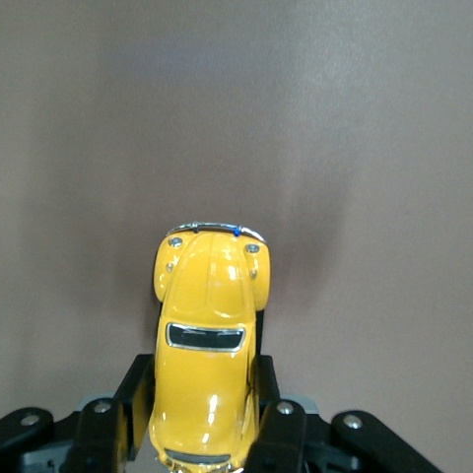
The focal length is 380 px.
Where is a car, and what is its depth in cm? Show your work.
Location: (207, 345)
Edges: (156, 346), (257, 349)
Size in the image = sqrt((257 - 156)^2 + (349 - 346)^2) = 101 px
Actual size ≈ 3.7 cm
Depth = focal length * actual size / size in the image = 380 * 3.7 / 101 = 13.9 cm
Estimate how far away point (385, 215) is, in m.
0.169
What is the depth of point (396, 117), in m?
0.164
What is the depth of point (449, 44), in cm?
16.1
